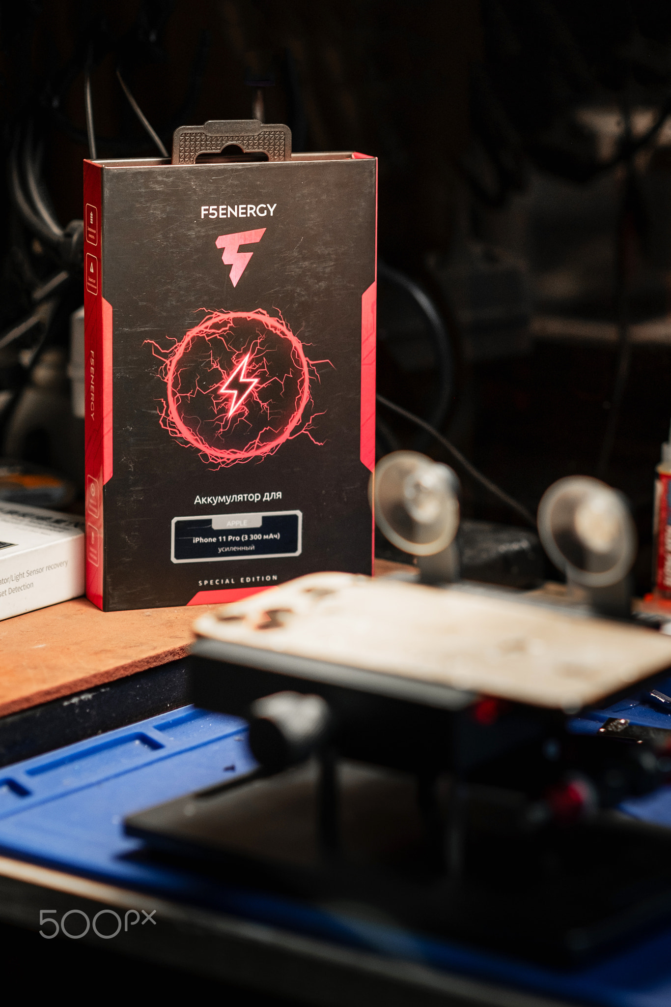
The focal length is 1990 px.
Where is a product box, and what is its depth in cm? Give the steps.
Pixel: (229, 367)
Edge pixels: (213, 600), (245, 125)
Size in the image = √((245 − 213)² + (600 − 125)²) = 476 px
Real size ≈ 17.8 cm
Distance = focal length × real size / size in the image = 1990 × 17.8 / 476 = 74.4 cm
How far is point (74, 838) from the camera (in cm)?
61.0
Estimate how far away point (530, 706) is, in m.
0.542
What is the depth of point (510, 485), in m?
0.851
